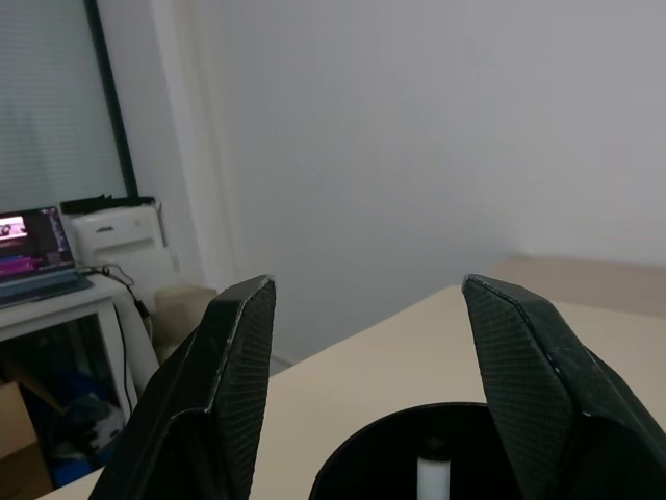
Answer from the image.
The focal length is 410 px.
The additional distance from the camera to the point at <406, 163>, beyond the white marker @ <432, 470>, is 67.0 centimetres.
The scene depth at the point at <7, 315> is 91.9 centimetres.
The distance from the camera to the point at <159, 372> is 6.6 centimetres.
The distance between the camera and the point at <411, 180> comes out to 82.0 centimetres.
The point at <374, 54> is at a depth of 81.1 centimetres.
